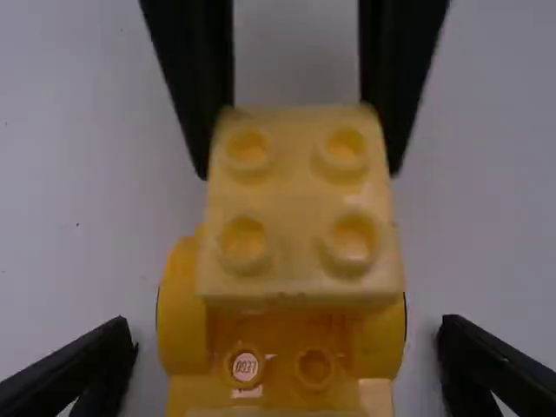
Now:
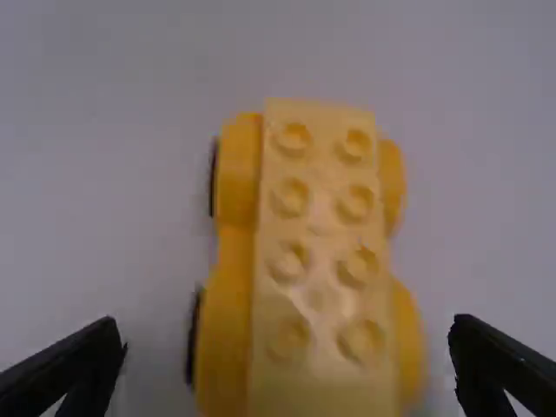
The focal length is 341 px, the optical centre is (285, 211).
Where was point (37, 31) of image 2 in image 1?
[29, 154]
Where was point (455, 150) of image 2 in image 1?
[499, 217]
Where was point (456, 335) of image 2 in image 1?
on the gripper
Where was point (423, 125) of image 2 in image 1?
[452, 191]
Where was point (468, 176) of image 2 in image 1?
[524, 249]
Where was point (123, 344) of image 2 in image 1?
on the gripper
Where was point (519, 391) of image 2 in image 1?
on the gripper
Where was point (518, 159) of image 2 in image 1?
out of view
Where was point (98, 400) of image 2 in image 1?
on the gripper
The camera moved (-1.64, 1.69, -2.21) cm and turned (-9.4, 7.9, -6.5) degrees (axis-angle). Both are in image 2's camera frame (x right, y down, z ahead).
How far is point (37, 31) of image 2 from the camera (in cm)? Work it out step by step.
Same point in image 1: (29, 154)
Lens distortion: small
With the camera's turn undone = (29, 154) rotated by (9.4, -7.9, 6.5) degrees = (-57, 45)
Parallax in x = -57 - 37 = -94 px
Pixels from centre = -57 - 285 = -342 px
Depth = (focal length * move right - pixels from centre * move ahead) / parallax = (341 * (-1.64) - (-342) * (-2.21)) / (-94) = (-559.24 - 755.82) / (-94) = -1315.06 / (-94) = 14.0 cm
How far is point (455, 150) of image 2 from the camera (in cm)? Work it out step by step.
Same point in image 1: (499, 217)
Lens distortion: small
With the camera's turn undone = (499, 217) rotated by (9.4, -7.9, 6.5) degrees = (440, 182)
Parallax in y = 182 - 150 = 32 px
Pixels from centre = 182 - 211 = -29 px
Depth = (focal length * move down - pixels from centre * move ahead) / parallax = (341 * 1.69 - (-29) * (-2.21)) / 32 = (576.29 - 64.09) / 32 = 512.2 / 32 = 16.0 cm
